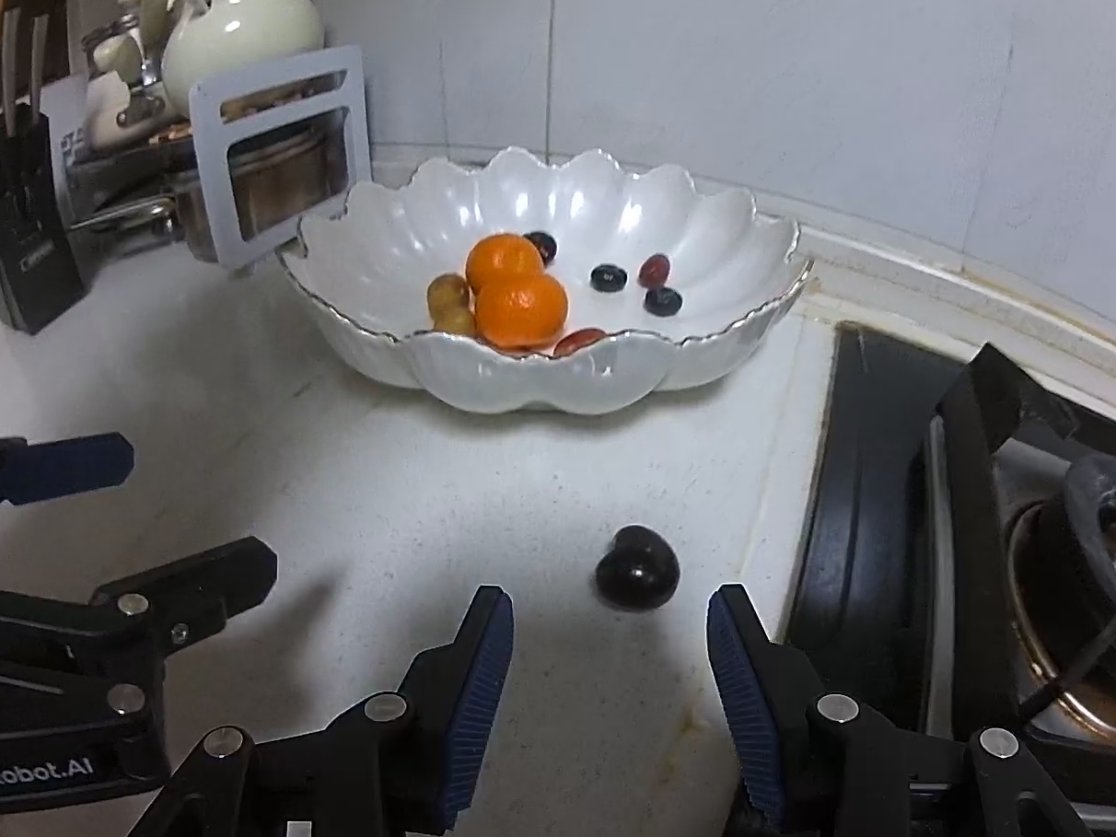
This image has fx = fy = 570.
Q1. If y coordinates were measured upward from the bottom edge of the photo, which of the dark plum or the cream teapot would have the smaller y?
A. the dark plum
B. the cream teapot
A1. A. the dark plum

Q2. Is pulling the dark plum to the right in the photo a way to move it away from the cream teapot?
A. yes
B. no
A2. A. yes

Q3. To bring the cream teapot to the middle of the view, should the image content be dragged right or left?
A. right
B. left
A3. A. right

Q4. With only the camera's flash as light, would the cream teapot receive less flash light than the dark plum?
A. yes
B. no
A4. A. yes

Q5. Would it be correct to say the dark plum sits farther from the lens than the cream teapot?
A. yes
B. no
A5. B. no

